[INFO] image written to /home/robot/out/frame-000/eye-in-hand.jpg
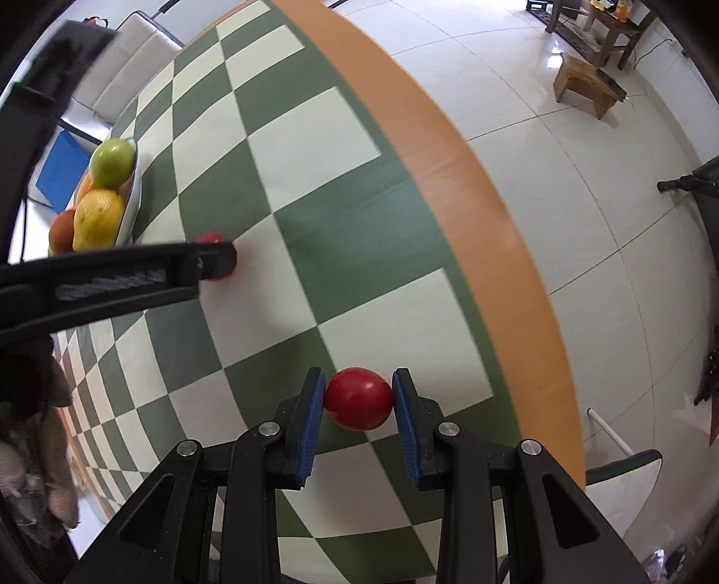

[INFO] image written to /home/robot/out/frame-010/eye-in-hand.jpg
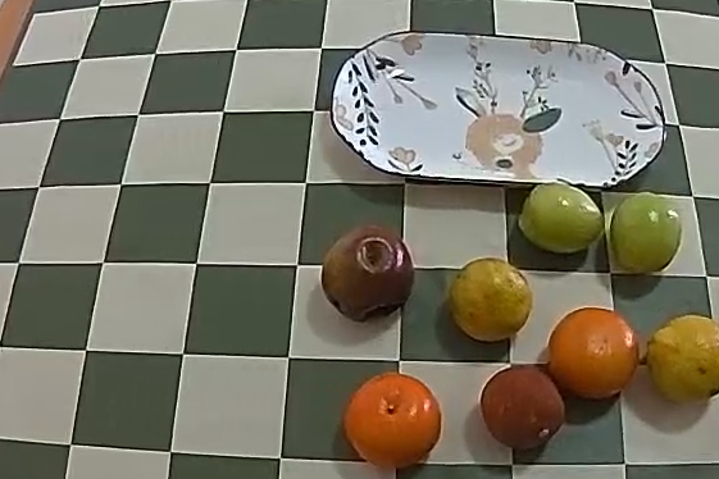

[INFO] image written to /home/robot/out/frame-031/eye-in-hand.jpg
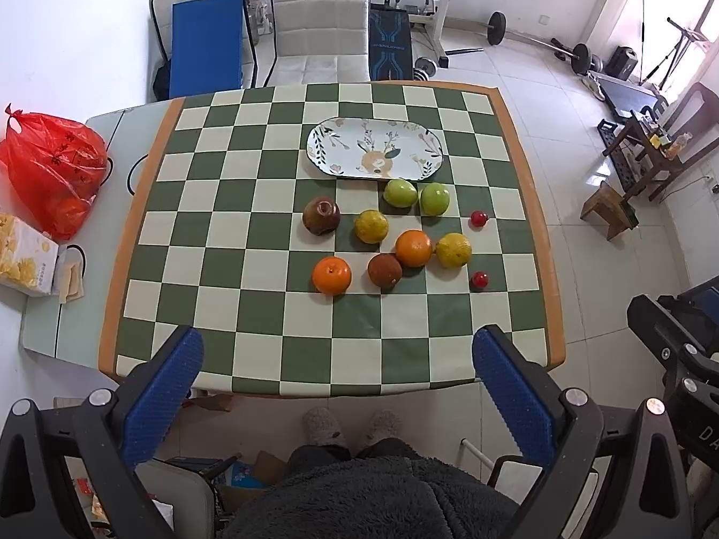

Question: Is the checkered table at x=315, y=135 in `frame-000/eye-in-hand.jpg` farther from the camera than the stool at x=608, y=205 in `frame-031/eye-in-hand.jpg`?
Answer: No.

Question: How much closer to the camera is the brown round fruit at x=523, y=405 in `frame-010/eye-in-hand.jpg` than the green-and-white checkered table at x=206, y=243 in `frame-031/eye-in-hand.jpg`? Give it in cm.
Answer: 8.0cm.

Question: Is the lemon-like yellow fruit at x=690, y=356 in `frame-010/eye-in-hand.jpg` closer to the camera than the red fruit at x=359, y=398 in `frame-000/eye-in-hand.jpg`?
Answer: No.

